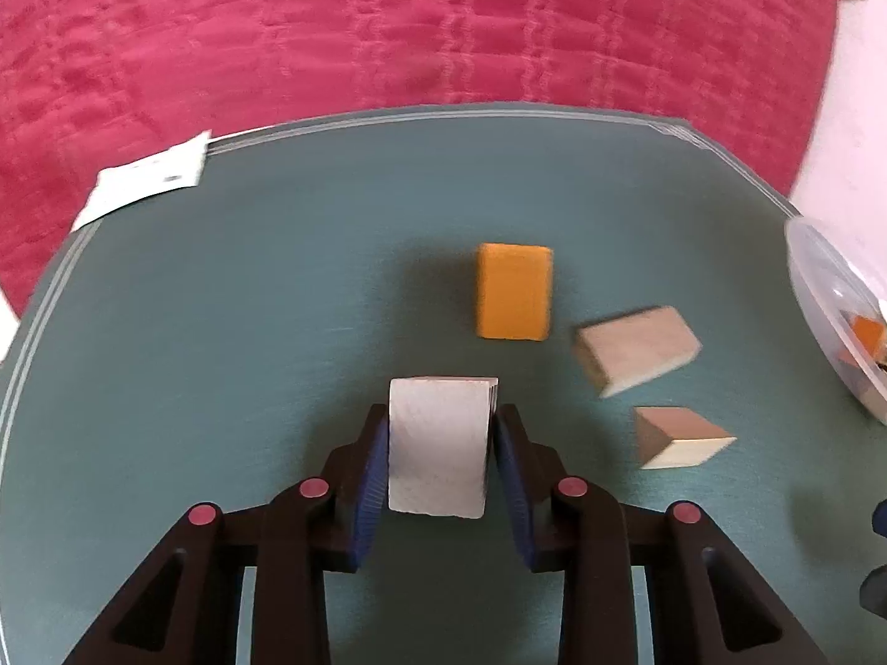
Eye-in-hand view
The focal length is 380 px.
If someone wrongly assumed the white block @ 439,447 and the orange block @ 514,291 were equally far from the camera, would they overestimate or underestimate how big the orange block @ 514,291 is compared with the white block @ 439,447?
=> Underestimate.
Answer false or true: the orange block @ 514,291 is to the left of the white paper card @ 145,179.
=> False.
Would the left-right distance between the white block @ 439,447 and the white paper card @ 145,179 start shrinking if the white block @ 439,447 rolled toward the right of the picture?
=> No.
